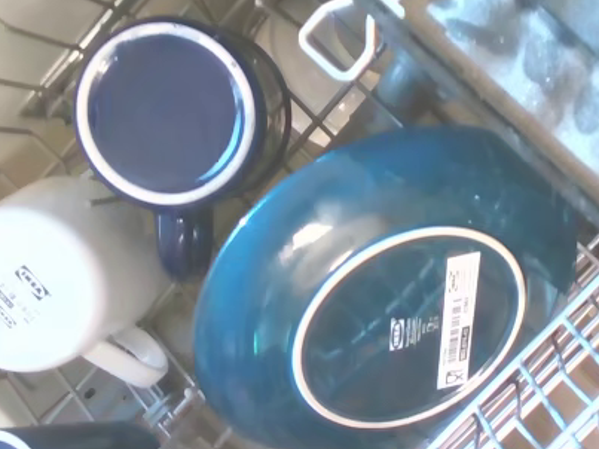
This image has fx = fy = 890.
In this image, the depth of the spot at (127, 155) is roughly 44.0 centimetres.
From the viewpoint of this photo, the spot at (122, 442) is 50.0 centimetres away.
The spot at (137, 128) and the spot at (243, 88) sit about 5.5 centimetres from each other.
